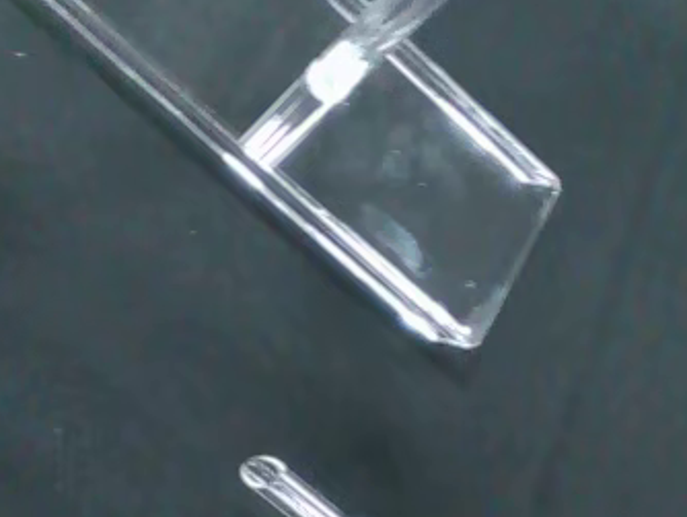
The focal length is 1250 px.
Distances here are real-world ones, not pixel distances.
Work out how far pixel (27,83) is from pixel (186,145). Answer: 5.4 centimetres.
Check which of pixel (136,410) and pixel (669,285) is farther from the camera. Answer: Pixel (669,285).
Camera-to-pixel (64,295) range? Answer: 37.1 centimetres.
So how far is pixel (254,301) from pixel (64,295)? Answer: 6.4 centimetres.
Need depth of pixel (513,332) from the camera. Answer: 46.5 centimetres.
